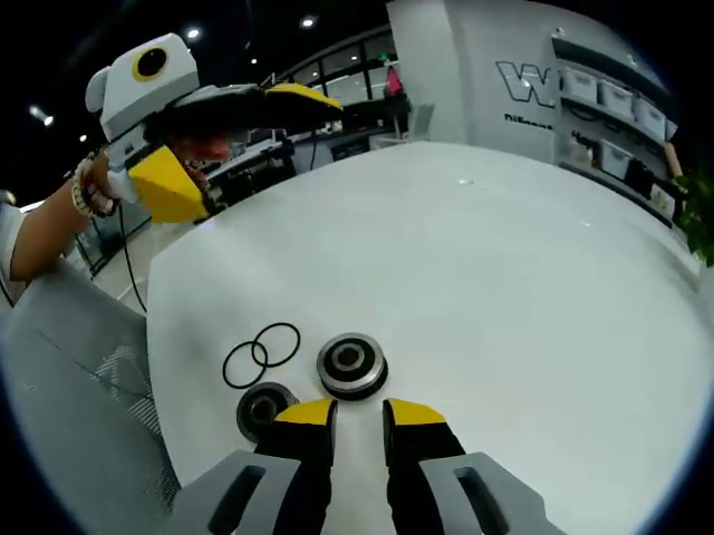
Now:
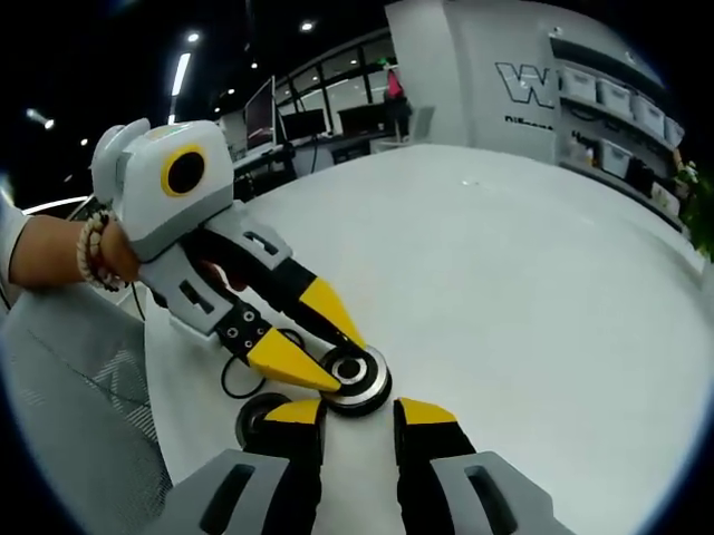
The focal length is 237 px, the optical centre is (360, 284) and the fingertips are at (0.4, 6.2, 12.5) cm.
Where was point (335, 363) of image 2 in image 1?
[334, 351]
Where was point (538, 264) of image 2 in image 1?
[531, 263]
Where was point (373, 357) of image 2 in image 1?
[369, 347]
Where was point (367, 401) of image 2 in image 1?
[363, 387]
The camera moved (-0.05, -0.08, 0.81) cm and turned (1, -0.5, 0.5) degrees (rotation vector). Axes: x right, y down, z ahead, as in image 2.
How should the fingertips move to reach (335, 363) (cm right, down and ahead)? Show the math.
Match in image 1: (334, 351)
Lens distortion: small
With the camera's turn undone = (334, 351) rotated by (-1, 0.5, -0.5) degrees = (337, 356)
Shift in y = 356 − 363 = -7 px, too small to triangulate
Depth ≈ 13.1 cm
Right of the camera ≈ -1.5 cm
Down from the camera ≈ 4.6 cm
From the fingertips = (right, down, depth) − fingertips = (-1.5, 4.6, 13.1) − (0.4, 6.2, 12.5) = (-1.9, -1.6, 0.6) cm
Would closing now pinch that exact spot? maybe
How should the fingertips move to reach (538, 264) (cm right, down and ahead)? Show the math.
Match in image 1: (531, 263)
Lens distortion: too large to triangulate
Depth ≈ 20.0 cm
Right of the camera ≈ 18.9 cm
Down from the camera ≈ -2.1 cm
From the fingertips = (right, down, depth) − fingertips = (18.9, -2.1, 20.0) − (0.4, 6.2, 12.5) = (18.5, -8.3, 7.5) cm
Would closing now pinch that exact spot? no
